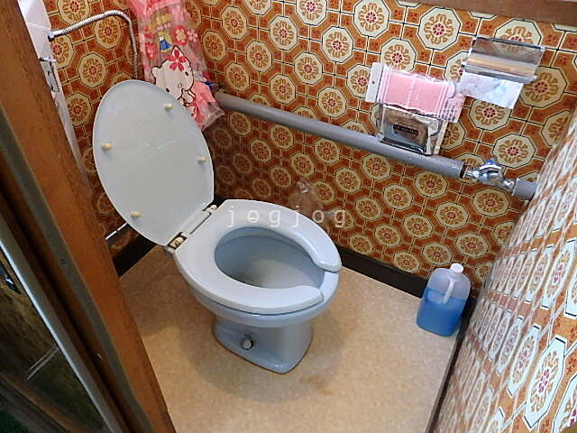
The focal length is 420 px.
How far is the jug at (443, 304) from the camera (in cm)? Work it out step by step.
Edge pixels: (457, 262), (433, 333)
True size ~ 24.4 cm
Size in the image = sqrt((457 - 433)**2 + (333 - 262)**2) = 75 px
Depth = focal length * true size / size in the image = 420 * 24.4 / 75 = 136.6 cm
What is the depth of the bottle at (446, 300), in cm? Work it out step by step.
Edge pixels: (457, 262), (433, 333)
True size ~ 24.2 cm
Size in the image = sqrt((457 - 433)**2 + (333 - 262)**2) = 75 px
Depth = focal length * true size / size in the image = 420 * 24.2 / 75 = 135.5 cm
